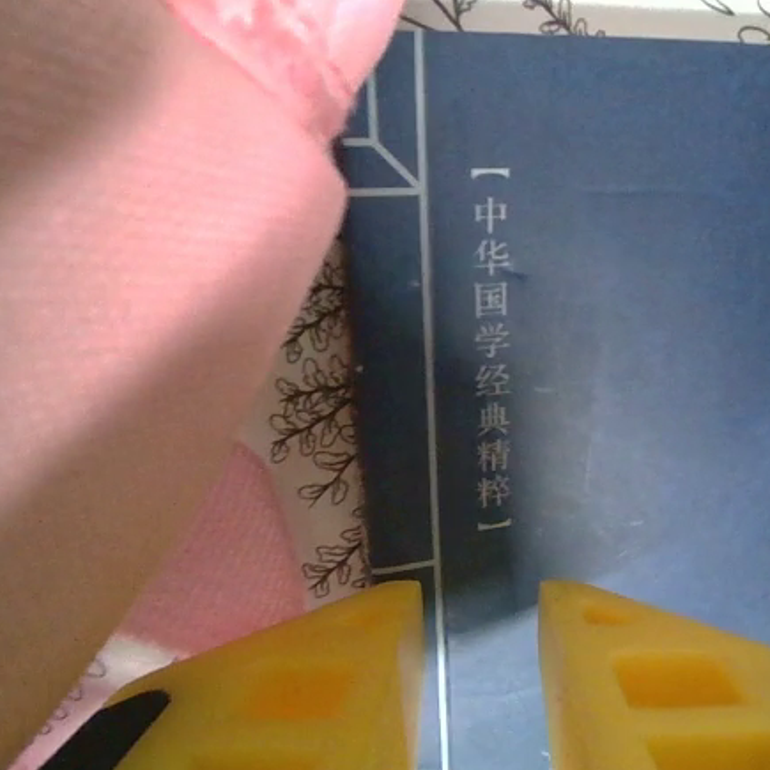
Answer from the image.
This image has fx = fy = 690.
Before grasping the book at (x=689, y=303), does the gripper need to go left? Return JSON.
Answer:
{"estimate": false}
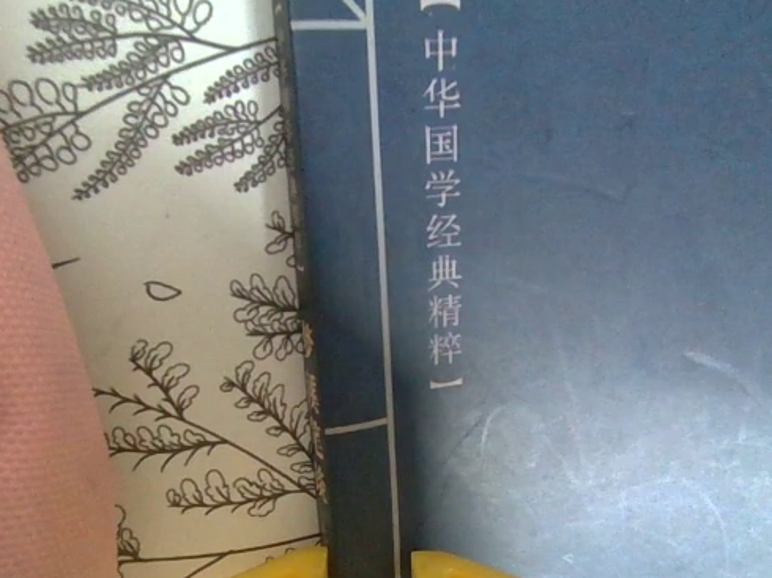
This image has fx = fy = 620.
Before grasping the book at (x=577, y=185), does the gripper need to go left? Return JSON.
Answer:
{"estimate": false}
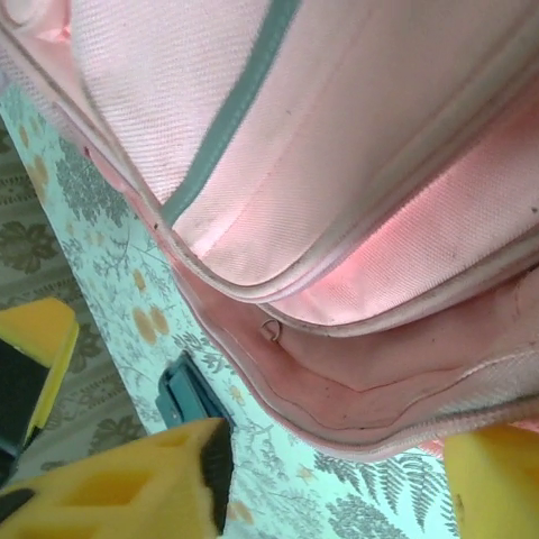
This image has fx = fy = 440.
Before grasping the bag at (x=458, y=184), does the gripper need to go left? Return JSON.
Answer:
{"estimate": false}
